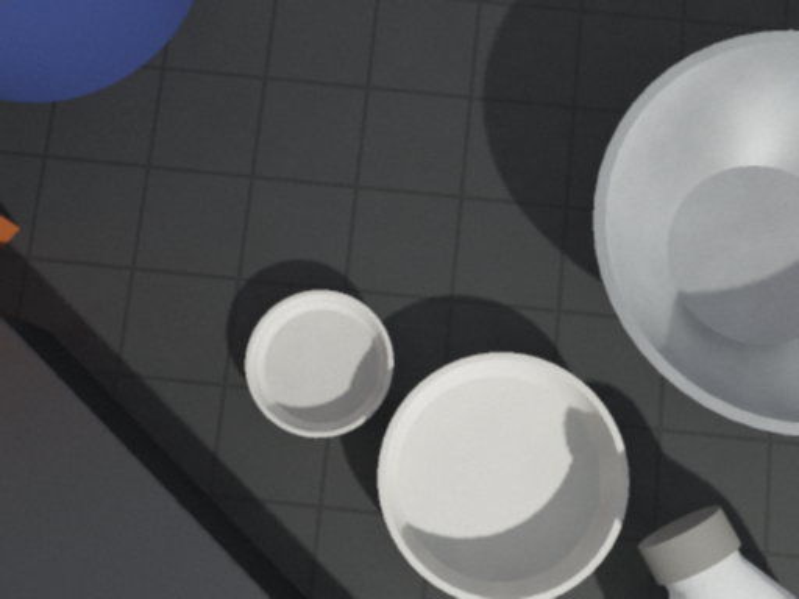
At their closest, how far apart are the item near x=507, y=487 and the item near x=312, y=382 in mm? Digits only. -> 7
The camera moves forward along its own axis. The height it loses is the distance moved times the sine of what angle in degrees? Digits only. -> 80
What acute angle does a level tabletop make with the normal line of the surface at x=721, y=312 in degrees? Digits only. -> 90
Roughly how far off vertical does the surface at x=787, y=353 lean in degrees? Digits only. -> 44
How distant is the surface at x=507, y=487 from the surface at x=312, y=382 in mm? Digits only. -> 80
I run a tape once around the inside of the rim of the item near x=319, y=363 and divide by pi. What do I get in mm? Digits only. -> 50
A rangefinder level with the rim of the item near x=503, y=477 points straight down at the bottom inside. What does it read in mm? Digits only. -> 18
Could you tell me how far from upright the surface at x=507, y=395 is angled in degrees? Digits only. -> 90
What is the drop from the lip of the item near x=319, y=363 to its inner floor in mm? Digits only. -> 9
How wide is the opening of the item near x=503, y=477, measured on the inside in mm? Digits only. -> 81
